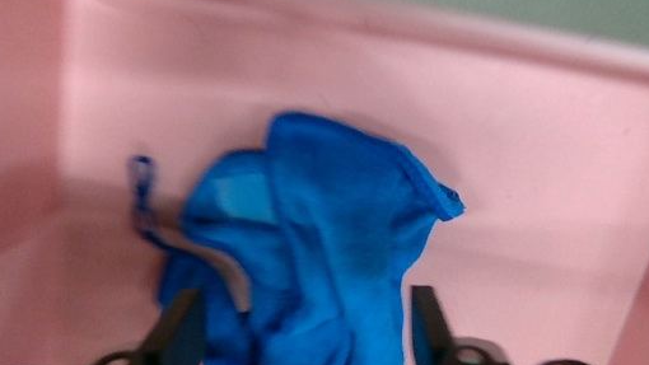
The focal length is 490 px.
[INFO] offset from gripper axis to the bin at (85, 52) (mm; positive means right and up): -105, 87
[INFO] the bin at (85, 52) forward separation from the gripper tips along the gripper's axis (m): 0.07
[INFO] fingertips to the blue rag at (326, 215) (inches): 2
